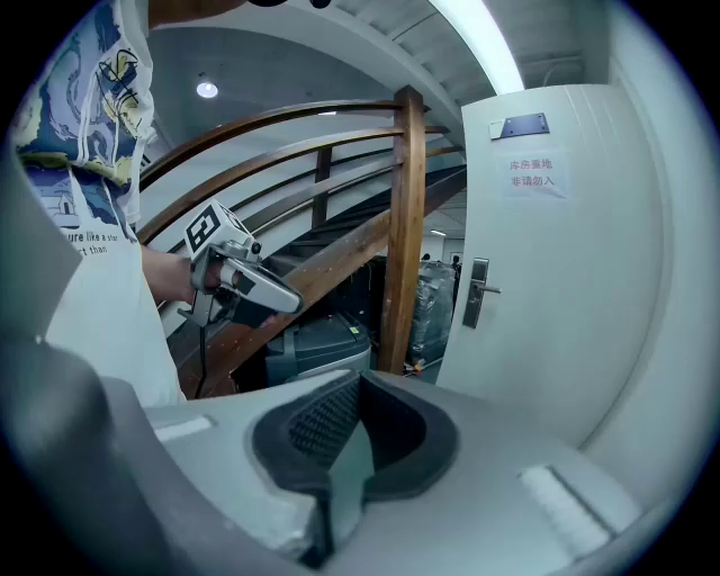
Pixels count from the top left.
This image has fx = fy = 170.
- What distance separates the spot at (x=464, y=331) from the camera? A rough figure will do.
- 0.73 meters.
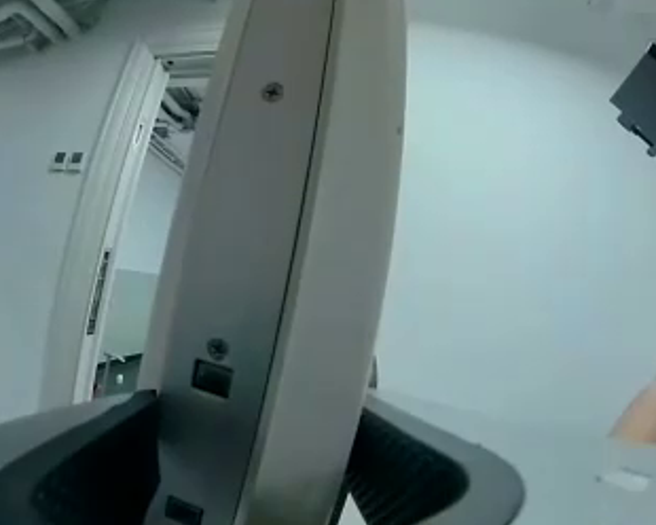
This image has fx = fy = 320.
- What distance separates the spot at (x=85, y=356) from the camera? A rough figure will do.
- 1.19 meters.
